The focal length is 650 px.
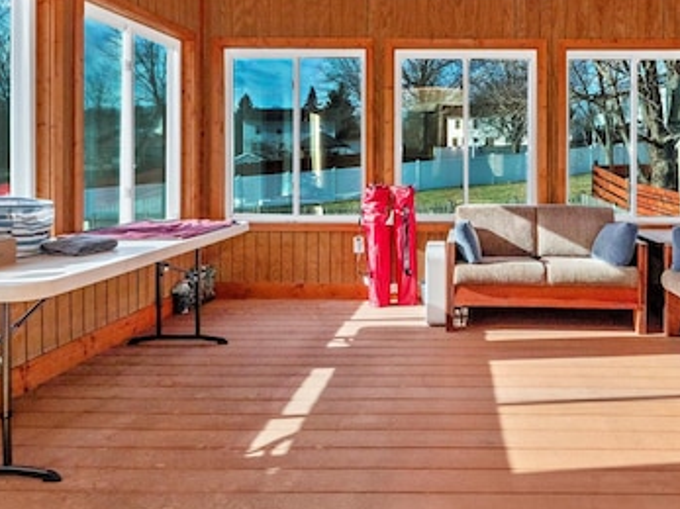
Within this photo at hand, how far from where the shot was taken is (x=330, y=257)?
620 centimetres

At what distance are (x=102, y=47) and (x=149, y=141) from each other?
98cm

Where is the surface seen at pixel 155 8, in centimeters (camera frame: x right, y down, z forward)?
(-146, -198, 529)

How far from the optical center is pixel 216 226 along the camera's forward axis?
4.75 meters

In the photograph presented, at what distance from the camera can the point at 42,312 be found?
413cm

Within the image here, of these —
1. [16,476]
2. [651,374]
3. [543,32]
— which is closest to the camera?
[16,476]

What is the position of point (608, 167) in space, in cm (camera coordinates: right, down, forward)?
(252, -81, 575)

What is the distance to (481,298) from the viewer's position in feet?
15.7

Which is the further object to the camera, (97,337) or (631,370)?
(97,337)

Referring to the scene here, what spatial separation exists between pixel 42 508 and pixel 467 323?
3.05 meters

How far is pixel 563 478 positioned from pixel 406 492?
622 mm

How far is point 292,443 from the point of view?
10.2ft

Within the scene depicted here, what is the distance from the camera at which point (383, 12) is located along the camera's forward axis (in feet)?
19.1

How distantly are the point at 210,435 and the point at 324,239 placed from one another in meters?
3.14

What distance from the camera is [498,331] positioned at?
476 centimetres

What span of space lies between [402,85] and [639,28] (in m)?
2.28

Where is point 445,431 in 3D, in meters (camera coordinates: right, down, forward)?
(0.51, 0.81, 3.11)

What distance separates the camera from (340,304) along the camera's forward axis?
593cm

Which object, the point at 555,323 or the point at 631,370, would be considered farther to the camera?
the point at 555,323

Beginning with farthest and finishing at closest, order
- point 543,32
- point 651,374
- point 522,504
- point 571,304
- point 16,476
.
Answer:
point 543,32 → point 571,304 → point 651,374 → point 16,476 → point 522,504

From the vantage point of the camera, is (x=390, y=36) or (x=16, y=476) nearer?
(x=16, y=476)

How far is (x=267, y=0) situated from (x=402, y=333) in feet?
11.1

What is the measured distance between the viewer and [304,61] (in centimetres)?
609
